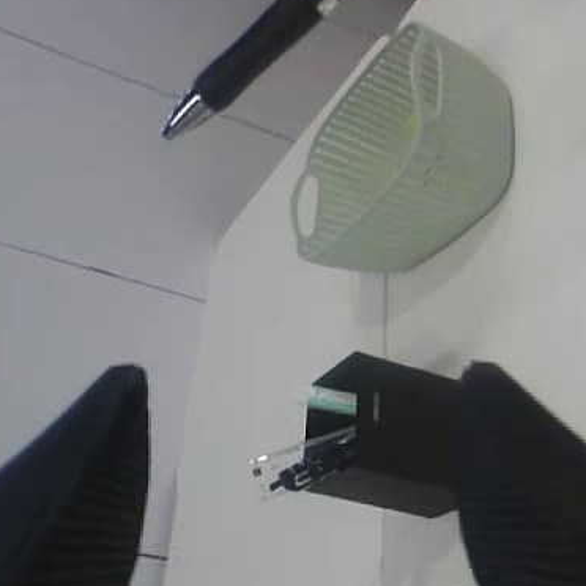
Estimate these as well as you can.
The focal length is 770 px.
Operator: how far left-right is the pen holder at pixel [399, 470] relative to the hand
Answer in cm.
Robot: It's 6.5 centimeters to the right.
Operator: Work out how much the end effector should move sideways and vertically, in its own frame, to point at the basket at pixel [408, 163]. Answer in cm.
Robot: Shift 8.1 centimeters to the right and 8.9 centimeters down.
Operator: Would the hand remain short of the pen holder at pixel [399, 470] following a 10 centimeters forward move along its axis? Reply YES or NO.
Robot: YES
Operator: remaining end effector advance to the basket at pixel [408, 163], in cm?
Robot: 42.1 centimeters ahead.
